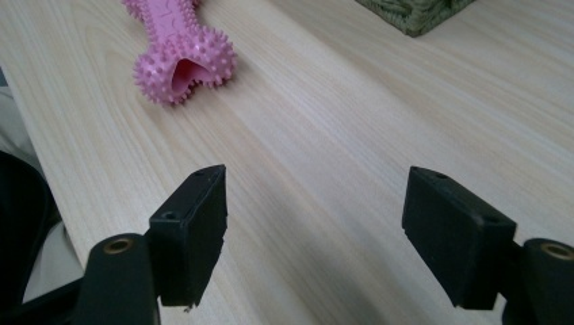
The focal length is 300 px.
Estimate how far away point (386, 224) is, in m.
0.132
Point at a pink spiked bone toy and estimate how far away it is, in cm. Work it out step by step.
Pixel: (188, 58)
Edges: (144, 53), (227, 39)
Size in pixels = sqrt((227 - 144)^2 + (53 - 39)^2) = 84 px
Physical size ≈ 4.6 cm
Distance = focal length * physical size / size in pixels = 300 * 4.6 / 84 = 16.4 cm
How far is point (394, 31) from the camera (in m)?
0.184
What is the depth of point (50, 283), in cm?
22.9
